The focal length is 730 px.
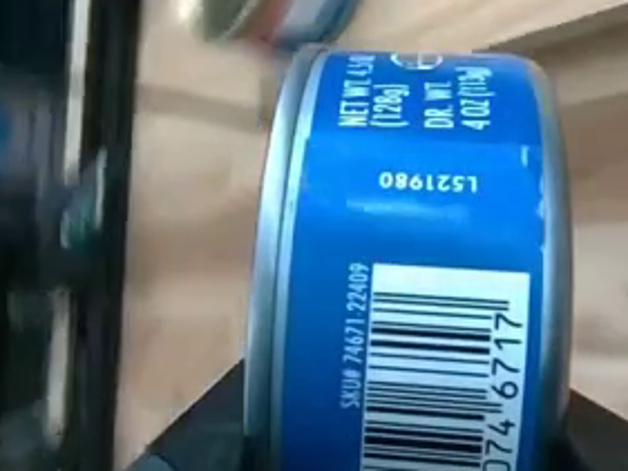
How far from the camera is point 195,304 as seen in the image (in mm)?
494

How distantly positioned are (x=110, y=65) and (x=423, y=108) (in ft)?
1.90

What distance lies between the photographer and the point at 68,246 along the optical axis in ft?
1.93

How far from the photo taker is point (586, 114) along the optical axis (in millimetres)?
254

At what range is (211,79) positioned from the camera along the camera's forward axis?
19.99 inches

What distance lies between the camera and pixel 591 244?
0.810ft

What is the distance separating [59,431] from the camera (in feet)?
1.89

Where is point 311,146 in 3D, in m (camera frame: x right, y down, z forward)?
(0.000, -0.010, 0.084)

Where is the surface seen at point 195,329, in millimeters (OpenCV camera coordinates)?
(-80, 64, 491)

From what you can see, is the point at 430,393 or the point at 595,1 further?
the point at 595,1

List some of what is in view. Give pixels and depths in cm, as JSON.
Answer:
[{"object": "blue tin", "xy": [410, 320], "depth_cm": 7.6}]

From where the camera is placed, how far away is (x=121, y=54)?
61.8 centimetres

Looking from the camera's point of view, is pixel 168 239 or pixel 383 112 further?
pixel 168 239

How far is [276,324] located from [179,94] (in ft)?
1.62

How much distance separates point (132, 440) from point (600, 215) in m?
0.43

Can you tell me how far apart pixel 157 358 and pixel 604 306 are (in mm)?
374

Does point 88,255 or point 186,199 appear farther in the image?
point 88,255

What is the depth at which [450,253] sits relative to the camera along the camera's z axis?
77 mm
